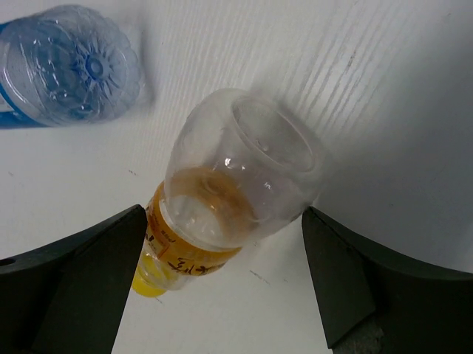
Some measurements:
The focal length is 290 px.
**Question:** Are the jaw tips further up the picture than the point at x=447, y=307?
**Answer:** yes

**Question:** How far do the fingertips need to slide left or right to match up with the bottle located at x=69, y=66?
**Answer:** left 0.082 m

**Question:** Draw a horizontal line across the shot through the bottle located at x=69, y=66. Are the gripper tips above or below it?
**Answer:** below

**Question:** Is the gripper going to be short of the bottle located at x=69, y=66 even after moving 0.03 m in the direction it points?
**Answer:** yes

